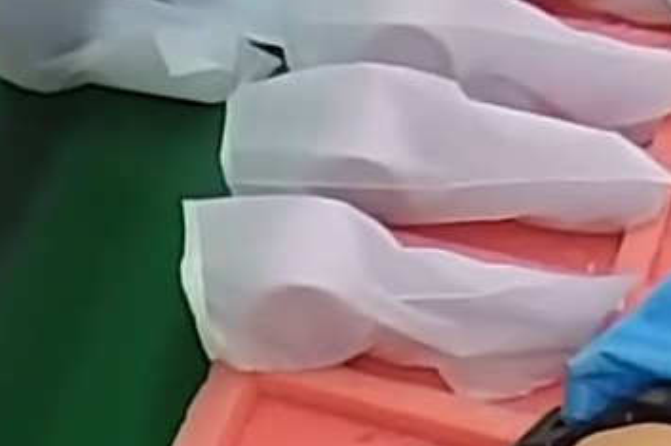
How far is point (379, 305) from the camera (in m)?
0.500
